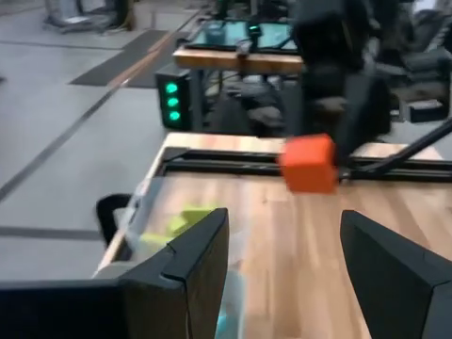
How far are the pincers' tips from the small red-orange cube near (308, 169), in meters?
0.111 m.
